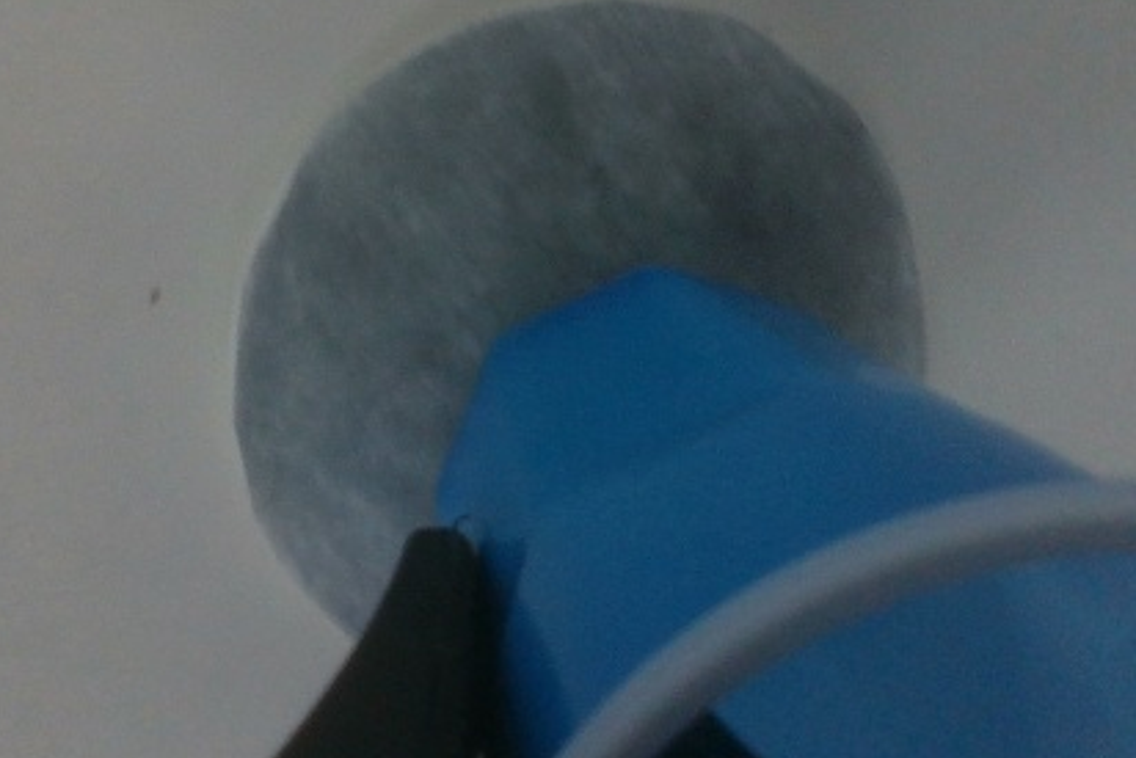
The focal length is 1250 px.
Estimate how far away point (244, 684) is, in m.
0.164
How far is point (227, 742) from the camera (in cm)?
16.5
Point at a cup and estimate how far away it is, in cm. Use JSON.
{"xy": [784, 527], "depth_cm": 14.9}
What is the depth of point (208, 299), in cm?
15.3
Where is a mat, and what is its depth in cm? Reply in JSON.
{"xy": [511, 224], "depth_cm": 15.7}
